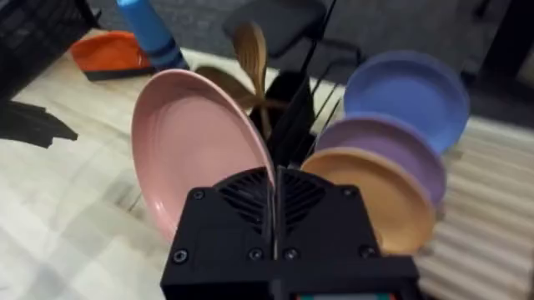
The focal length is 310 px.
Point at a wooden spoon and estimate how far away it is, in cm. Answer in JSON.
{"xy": [249, 57], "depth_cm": 45.9}
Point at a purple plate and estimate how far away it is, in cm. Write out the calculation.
Position in the image: (392, 150)
Edges: (332, 124), (446, 177)
Apparent size = √((446 − 332)² + (177 − 124)²) = 126 px
Actual size ≈ 15.0 cm
Depth = focal length × actual size / apparent size = 310 × 15.0 / 126 = 36.9 cm
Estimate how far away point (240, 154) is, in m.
0.22
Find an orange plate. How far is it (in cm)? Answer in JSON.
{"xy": [384, 196], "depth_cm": 38.5}
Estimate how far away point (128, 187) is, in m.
0.60
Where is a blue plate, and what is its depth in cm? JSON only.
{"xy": [410, 92], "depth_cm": 45.2}
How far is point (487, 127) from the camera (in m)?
0.51
